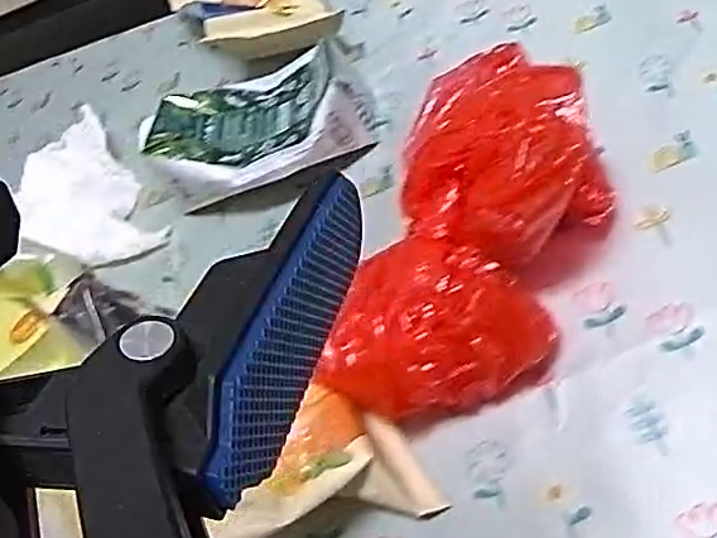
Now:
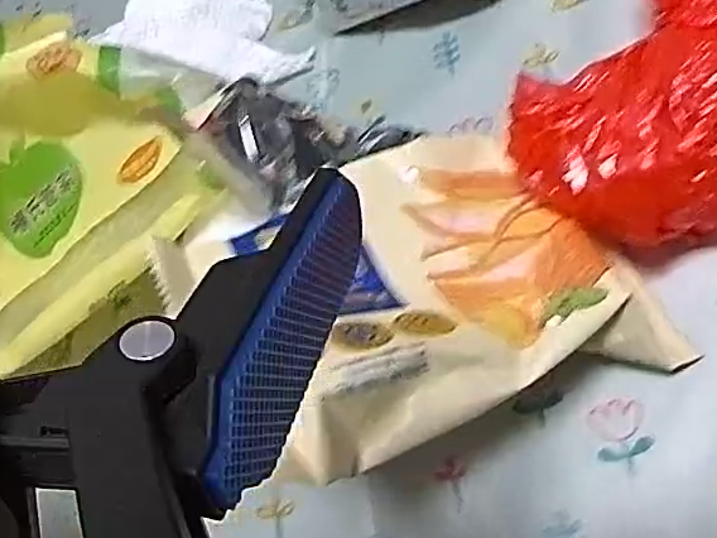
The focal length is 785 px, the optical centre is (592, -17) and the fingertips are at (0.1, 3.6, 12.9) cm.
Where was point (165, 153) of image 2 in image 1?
[42, 323]
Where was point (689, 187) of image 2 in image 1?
[419, 375]
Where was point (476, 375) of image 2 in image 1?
[250, 514]
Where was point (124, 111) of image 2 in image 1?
[10, 287]
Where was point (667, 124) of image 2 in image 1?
[396, 324]
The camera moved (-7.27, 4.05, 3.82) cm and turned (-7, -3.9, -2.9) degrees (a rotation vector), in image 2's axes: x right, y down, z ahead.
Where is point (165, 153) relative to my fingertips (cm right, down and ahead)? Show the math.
Match in image 1: (42, 323)
Lens distortion: too large to triangulate
Depth ≈ 24.6 cm
Right of the camera ≈ -15.2 cm
Down from the camera ≈ 6.1 cm
Offset = (right, down, depth) - fingertips = (-15.2, 6.1, 24.6) - (0.1, 3.6, 12.9) = (-15.3, 2.5, 11.7) cm
Between the fingers? no
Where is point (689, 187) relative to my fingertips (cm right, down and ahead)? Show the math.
Match in image 1: (419, 375)
Lens distortion: too large to triangulate
Depth ≈ 20.7 cm
Right of the camera ≈ 2.7 cm
Down from the camera ≈ 5.5 cm
Offset = (right, down, depth) - fingertips = (2.7, 5.5, 20.7) - (0.1, 3.6, 12.9) = (2.6, 1.9, 7.8) cm
Between the fingers? no
